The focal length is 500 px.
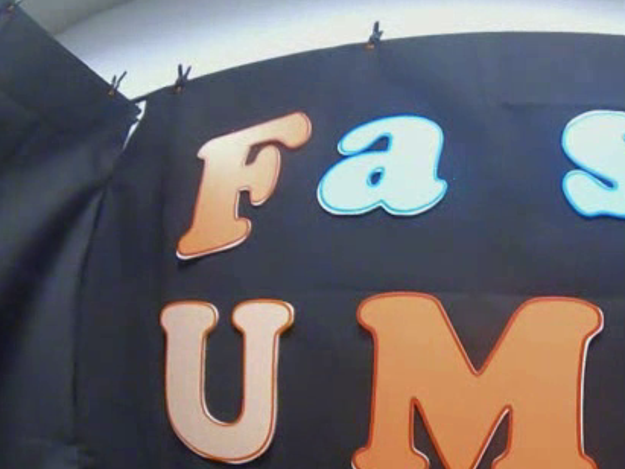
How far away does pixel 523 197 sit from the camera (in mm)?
725

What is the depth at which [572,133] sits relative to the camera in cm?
74.4

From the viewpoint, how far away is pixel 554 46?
0.859 m

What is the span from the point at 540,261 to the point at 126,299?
0.799 metres

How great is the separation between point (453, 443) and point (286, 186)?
1.930 ft

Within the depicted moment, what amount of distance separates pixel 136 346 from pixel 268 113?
584mm

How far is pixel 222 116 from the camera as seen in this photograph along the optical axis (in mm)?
1114

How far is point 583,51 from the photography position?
828mm

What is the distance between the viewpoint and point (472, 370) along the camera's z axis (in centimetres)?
64.8

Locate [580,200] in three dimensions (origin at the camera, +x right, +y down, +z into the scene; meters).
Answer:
(0.395, -0.074, 0.683)

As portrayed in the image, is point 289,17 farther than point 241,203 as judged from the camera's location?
Yes

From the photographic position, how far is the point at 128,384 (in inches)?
36.68

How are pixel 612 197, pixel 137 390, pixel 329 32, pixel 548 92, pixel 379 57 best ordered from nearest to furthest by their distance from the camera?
pixel 612 197
pixel 548 92
pixel 137 390
pixel 379 57
pixel 329 32

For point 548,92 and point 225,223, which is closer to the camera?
point 548,92

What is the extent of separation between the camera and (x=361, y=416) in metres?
0.701

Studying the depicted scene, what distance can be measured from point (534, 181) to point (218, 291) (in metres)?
0.581

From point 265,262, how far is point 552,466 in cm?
60.2

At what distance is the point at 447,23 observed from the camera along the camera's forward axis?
1.085 m

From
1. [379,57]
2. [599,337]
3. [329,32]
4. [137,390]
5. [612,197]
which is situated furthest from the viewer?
[329,32]

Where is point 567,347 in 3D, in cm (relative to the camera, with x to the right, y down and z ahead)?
(34.7, 17.5, 60.0)

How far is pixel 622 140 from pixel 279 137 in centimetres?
63.8

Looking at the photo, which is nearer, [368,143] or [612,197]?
[612,197]

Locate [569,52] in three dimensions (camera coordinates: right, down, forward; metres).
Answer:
(0.438, -0.438, 0.837)
